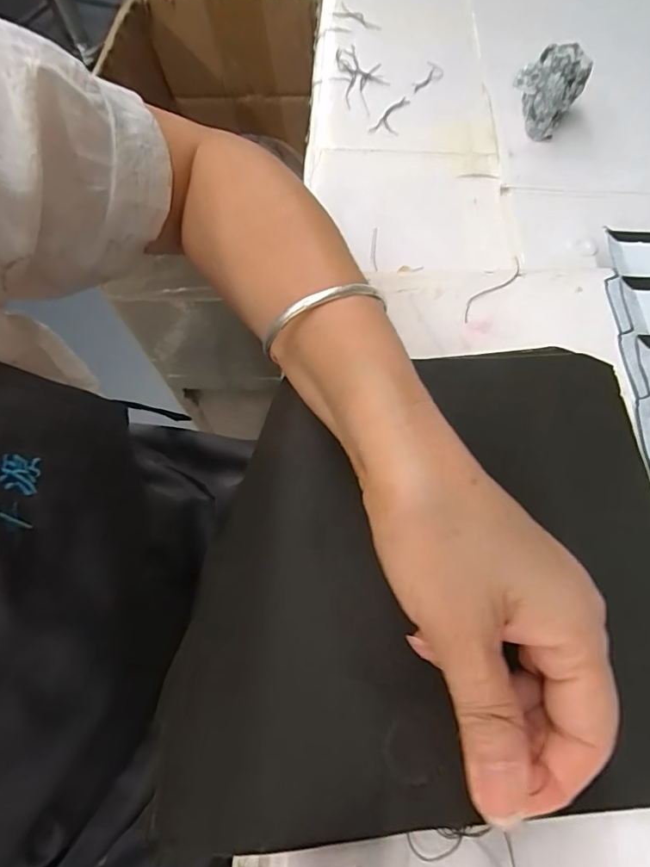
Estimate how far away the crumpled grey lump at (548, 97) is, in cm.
39.6
